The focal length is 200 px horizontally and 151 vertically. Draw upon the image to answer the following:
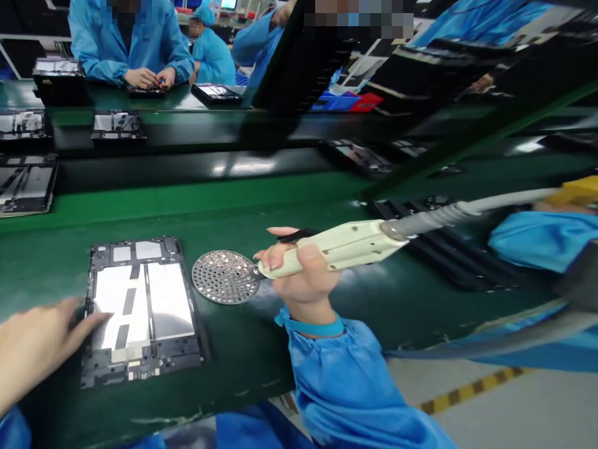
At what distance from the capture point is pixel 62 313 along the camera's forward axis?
113 mm

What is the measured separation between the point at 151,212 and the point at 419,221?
1.255 feet

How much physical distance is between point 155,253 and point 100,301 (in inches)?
4.85

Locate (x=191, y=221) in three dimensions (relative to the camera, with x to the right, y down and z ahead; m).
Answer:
(-0.197, -0.009, 0.374)

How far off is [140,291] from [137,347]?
8.8 centimetres

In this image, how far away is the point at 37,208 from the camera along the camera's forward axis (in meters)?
0.191

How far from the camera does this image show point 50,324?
0.324 feet

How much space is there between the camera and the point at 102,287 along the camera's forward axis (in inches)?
7.78

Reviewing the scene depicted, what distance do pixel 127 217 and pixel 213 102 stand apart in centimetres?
82.5

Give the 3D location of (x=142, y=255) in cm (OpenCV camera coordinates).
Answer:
(-23.1, 7.0, 25.7)

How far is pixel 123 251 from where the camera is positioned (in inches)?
9.50

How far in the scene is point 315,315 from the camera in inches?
10.33

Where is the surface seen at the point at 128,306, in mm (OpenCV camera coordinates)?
(-213, 159, 206)

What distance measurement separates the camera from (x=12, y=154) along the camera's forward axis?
0.204 m

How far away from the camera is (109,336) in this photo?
176 millimetres

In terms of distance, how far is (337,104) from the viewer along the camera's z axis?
1.121m
